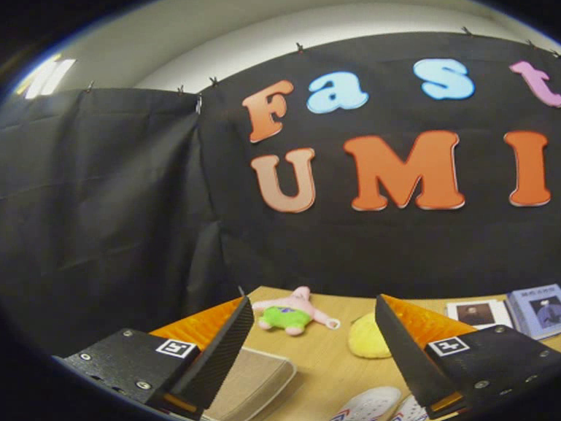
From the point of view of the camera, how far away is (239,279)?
1.114 m

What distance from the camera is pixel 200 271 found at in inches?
42.55

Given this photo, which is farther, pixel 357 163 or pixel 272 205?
pixel 272 205

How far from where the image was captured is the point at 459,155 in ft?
1.778

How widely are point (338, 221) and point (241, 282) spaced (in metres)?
0.620

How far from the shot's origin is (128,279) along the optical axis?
2.725ft

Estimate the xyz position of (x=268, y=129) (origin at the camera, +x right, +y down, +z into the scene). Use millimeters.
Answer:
(-53, -355, 871)

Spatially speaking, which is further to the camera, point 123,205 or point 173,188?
point 173,188

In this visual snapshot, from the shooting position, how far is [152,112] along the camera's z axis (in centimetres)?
88.2

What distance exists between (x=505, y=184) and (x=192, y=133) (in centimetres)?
128.1

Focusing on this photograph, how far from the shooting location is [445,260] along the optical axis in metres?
0.616

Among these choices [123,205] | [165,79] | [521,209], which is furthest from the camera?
[165,79]

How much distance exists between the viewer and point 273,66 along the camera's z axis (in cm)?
80.9

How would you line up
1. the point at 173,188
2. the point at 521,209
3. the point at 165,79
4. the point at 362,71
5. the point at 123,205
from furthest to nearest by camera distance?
the point at 165,79, the point at 173,188, the point at 123,205, the point at 362,71, the point at 521,209

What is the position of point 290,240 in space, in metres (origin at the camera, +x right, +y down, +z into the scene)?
(0.038, 0.132, 0.912)

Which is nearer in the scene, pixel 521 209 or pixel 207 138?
pixel 521 209

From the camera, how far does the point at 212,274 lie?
1111mm

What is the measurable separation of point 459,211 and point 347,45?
767 mm

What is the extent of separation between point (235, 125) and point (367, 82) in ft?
1.861

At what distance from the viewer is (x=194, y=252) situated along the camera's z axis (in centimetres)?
110.3

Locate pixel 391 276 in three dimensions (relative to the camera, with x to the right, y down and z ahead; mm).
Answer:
(374, 262, 726)

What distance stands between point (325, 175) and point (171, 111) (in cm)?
80.4

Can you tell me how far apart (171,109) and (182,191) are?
45.6 centimetres
